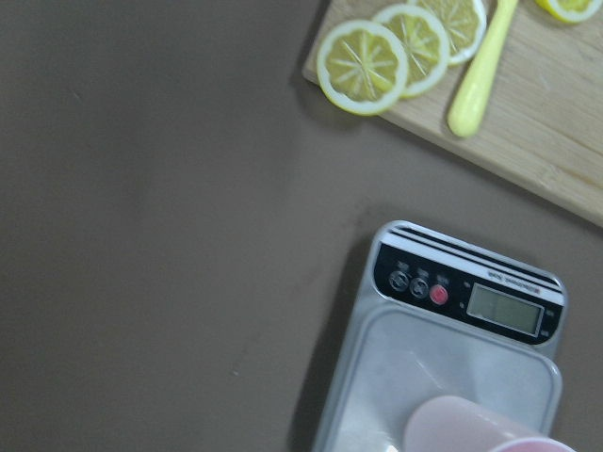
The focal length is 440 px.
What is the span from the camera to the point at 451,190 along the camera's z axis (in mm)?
321

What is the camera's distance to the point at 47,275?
0.278 m

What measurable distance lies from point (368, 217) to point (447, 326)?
8.9cm

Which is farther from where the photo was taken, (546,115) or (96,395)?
(546,115)

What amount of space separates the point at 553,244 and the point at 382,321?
0.529 feet

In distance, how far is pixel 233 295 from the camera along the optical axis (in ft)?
0.971

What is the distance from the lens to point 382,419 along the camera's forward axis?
27.4 cm

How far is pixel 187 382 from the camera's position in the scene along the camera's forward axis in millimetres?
292

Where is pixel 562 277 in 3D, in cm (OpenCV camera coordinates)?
(20.0, 3.7, 33.5)

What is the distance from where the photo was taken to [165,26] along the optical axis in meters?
0.287

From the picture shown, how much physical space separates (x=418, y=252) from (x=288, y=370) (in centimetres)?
12.0

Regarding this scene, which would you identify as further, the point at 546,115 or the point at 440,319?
the point at 546,115

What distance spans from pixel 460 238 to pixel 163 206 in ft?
0.692

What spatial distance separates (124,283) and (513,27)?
324 millimetres

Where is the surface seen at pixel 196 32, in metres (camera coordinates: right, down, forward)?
(-0.070, -0.130, 0.290)

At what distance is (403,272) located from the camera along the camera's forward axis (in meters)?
0.291

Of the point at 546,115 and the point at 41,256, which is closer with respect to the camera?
the point at 41,256

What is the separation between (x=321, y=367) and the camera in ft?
1.001

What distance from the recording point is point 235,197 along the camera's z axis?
29.6cm

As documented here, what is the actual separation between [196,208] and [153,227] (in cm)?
3.0

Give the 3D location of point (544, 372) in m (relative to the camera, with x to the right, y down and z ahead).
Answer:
(0.161, 0.096, 0.291)
